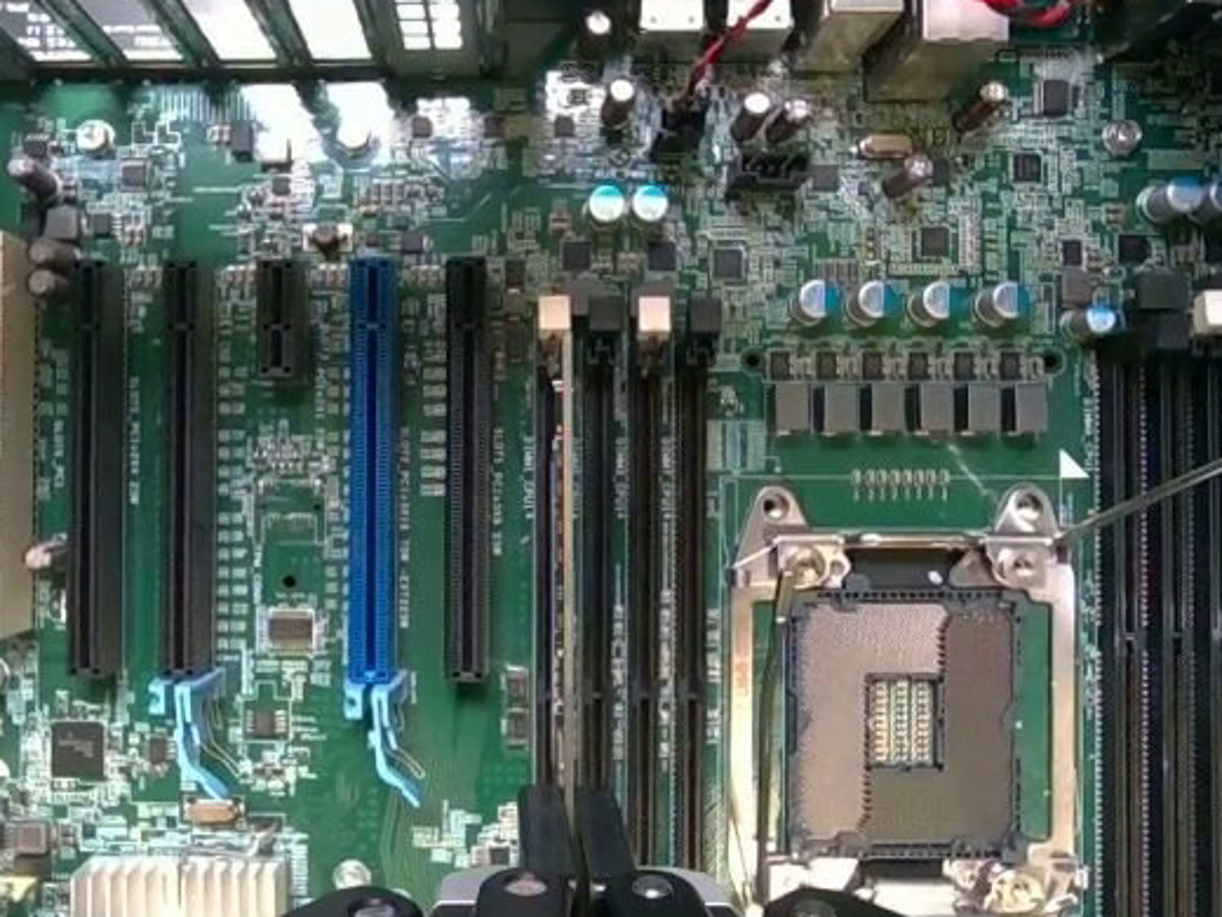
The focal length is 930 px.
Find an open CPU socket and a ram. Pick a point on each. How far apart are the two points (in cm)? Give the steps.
Open CPU socket: at (910, 718), depth ~ 20.2 cm
Ram: at (560, 553), depth ~ 20.3 cm
Offset in the image plane ~ 8.5 cm
Depth offset = 20.3 - 20.2 = 0.1 cm
Total distance = sqrt(offset in the image plane**2 + depth offset**2) = sqrt(8.5**2 + 0.1**2) = 8.5 cm
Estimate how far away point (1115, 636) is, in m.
0.202
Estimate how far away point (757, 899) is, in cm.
19.9
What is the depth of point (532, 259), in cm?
20.6
